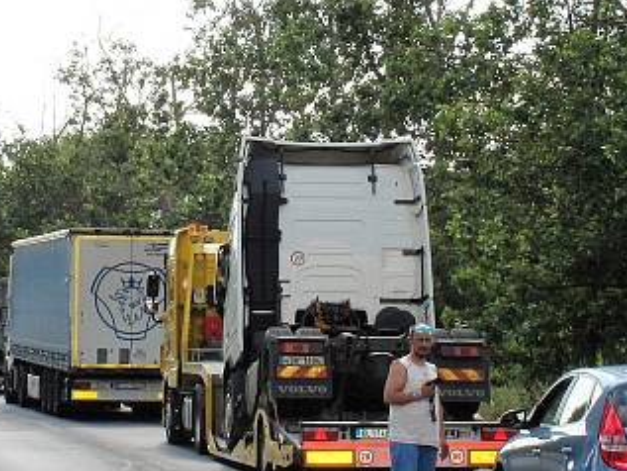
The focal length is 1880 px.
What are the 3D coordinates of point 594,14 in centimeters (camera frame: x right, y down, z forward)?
(384, -301, 2579)

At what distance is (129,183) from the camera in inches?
2437

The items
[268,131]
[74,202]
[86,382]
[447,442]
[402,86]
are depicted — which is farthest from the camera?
[74,202]

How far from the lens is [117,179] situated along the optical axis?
6276 cm

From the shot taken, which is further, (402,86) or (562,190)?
(402,86)

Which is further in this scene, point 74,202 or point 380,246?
point 74,202

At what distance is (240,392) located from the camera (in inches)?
938

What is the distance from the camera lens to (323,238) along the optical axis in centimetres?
2342

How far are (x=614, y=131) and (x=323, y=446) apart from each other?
17.1ft

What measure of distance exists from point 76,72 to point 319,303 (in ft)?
147

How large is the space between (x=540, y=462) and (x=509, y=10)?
14920 mm

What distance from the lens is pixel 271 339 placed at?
21.6 meters

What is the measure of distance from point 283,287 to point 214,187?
20235 millimetres

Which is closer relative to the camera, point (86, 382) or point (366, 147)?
point (366, 147)

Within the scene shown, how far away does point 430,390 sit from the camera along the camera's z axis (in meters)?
14.8

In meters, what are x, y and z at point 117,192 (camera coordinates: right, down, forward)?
(-6.51, -1.41, 62.87)

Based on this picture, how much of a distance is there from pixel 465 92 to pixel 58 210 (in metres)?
42.2

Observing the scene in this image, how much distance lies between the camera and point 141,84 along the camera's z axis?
217 feet

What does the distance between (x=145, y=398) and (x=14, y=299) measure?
7.31 m

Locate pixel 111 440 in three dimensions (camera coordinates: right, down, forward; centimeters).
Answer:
(-333, 338, 3101)

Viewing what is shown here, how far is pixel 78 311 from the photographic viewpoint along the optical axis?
124 ft

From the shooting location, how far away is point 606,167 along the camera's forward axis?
76.3ft

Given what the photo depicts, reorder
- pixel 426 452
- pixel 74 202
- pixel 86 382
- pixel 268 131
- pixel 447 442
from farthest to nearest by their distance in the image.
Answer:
pixel 74 202
pixel 268 131
pixel 86 382
pixel 447 442
pixel 426 452
